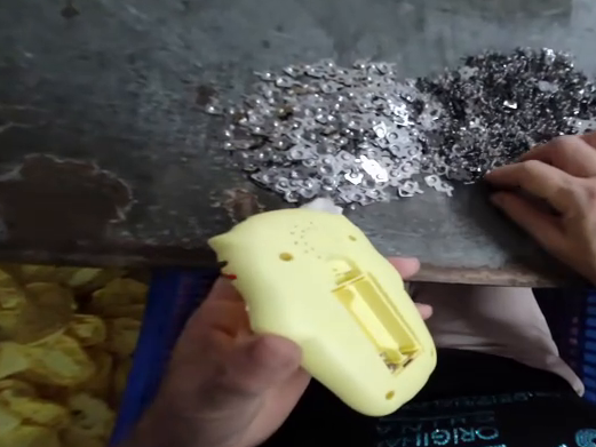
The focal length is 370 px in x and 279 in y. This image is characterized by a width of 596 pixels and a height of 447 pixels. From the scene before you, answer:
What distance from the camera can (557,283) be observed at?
0.200 metres

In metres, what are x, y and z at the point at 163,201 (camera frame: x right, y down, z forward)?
(-0.069, -0.014, 0.274)

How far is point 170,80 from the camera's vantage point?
0.971 ft

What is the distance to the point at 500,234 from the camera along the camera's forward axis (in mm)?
222

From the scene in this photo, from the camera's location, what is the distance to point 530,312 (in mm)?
335

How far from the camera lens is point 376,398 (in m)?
0.137

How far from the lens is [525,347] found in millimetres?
297

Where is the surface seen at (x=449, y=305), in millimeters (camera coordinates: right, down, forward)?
(146, 111, 361)

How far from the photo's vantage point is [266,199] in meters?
0.260

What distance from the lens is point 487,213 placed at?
227 mm

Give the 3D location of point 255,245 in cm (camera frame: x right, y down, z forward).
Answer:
(-1.3, 1.0, 15.0)

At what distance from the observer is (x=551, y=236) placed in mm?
182

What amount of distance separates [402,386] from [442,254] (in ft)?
0.381
